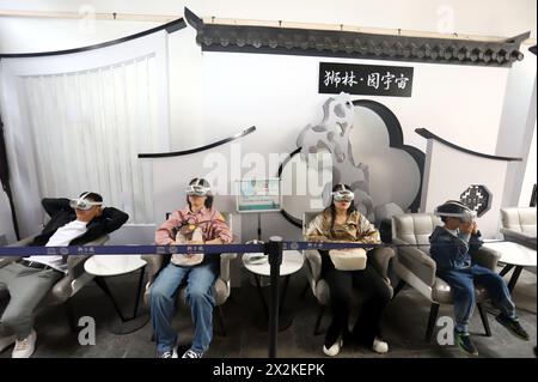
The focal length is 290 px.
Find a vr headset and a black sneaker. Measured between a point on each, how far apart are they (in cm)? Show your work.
Vr headset: pixel (456, 211), depth ≈ 176.7 cm
Black sneaker: pixel (513, 327), depth ≈ 172.2 cm
Gap across the image ≈ 74.1 cm
Depth gap = 176.7 − 172.2 = 4.5 cm
Total distance = √(gap across the image² + depth gap²) = √(74.1² + 4.5²) = 74.2 cm
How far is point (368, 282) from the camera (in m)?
2.418
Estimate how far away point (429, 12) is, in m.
1.818
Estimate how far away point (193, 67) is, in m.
2.559
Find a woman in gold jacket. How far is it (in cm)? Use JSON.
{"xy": [344, 280], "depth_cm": 241.3}
